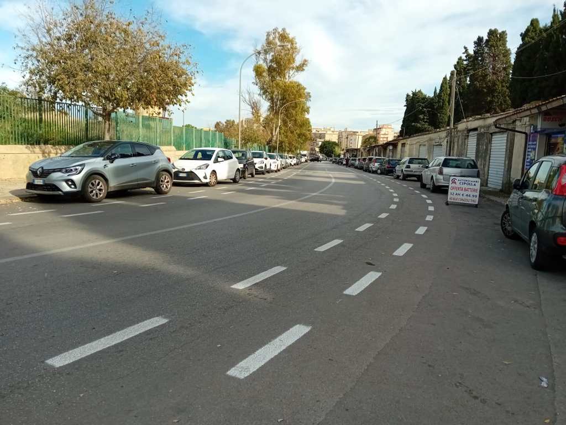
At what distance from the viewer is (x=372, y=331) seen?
13.1 feet

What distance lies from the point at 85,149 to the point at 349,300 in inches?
429

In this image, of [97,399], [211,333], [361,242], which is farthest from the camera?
[361,242]

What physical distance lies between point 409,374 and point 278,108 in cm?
5579

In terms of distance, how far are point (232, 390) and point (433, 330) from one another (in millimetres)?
2080

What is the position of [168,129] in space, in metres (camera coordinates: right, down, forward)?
(-7.25, -5.26, 27.69)

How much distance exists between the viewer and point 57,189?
11.4 meters

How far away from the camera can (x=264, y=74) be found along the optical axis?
183 ft

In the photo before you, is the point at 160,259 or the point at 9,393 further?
the point at 160,259

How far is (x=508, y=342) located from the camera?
390cm

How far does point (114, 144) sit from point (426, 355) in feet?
39.1

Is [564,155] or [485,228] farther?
[485,228]

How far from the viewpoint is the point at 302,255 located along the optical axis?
6.72m

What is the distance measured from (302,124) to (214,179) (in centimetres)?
4259

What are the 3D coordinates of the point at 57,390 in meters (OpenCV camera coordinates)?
(-1.47, 1.16, 2.86)

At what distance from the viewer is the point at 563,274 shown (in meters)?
6.24

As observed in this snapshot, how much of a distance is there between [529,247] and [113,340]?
736 cm

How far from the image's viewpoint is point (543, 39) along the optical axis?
31297 mm

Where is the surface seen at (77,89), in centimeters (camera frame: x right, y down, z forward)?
(-743, -444, 1580)

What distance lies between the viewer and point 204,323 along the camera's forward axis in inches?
158

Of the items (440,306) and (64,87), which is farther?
(64,87)

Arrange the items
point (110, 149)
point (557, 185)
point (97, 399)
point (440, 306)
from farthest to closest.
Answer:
point (110, 149) → point (557, 185) → point (440, 306) → point (97, 399)

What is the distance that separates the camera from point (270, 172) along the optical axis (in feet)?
121
